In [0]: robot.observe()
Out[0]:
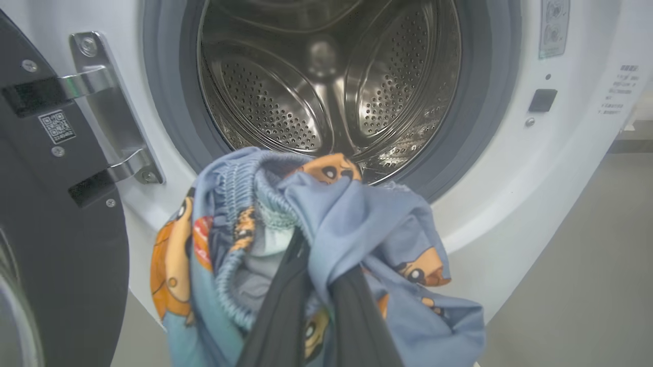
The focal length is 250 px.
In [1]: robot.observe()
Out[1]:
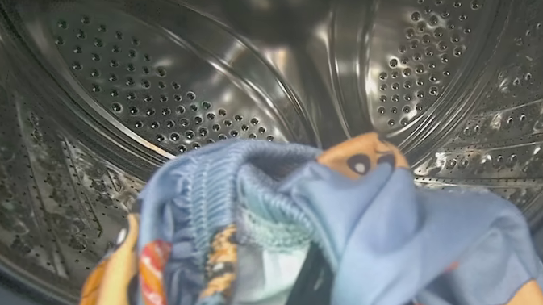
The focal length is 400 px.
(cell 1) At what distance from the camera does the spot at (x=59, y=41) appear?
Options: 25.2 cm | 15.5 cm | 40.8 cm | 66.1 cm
40.8 cm

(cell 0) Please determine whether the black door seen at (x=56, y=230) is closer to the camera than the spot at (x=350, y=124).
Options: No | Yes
Yes

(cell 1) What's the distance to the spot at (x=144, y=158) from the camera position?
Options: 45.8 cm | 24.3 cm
45.8 cm

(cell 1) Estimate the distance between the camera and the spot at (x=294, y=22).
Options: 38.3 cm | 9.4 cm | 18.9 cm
38.3 cm

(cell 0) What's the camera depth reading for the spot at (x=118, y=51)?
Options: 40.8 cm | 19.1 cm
19.1 cm

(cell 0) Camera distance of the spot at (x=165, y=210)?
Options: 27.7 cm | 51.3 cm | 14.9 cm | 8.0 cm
27.7 cm

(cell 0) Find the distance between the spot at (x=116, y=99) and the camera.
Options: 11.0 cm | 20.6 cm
20.6 cm

